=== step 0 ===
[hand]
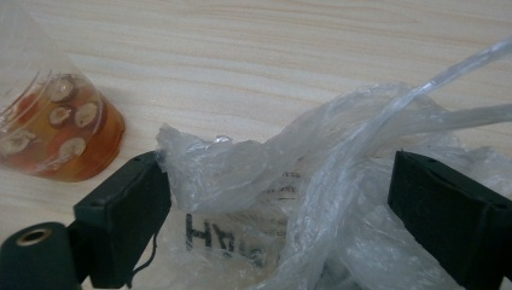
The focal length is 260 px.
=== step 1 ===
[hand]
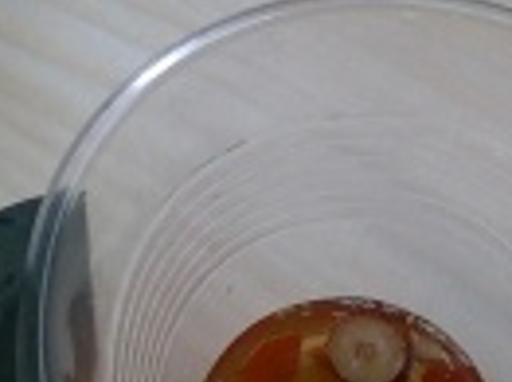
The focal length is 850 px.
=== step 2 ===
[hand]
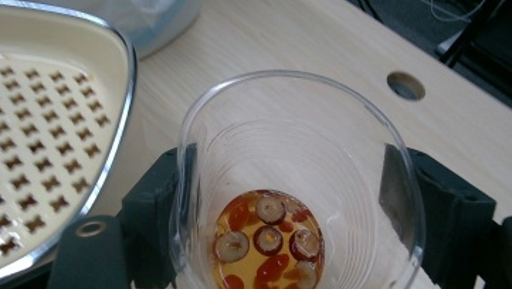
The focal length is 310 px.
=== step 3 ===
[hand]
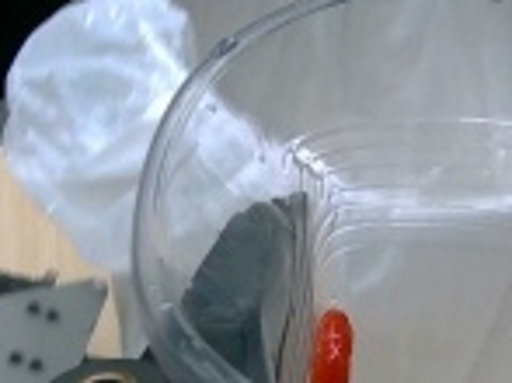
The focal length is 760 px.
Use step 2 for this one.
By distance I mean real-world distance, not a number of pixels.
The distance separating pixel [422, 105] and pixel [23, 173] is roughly 38 cm.
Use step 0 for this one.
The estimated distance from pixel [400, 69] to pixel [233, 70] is 9 cm.
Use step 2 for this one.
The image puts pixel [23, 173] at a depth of 14 cm.
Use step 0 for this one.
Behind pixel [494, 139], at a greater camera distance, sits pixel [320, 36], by 3 cm.
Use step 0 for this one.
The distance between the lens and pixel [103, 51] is 17 cm.
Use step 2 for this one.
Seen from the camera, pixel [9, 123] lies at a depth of 15 cm.
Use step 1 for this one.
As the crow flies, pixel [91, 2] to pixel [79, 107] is 3 cm.
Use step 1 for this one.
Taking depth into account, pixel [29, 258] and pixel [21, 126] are 13 cm apart.
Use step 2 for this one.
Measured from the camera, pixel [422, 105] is 36 cm away.
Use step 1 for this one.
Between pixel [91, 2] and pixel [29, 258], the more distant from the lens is pixel [91, 2].
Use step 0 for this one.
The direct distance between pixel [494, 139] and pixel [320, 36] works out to 10 cm.
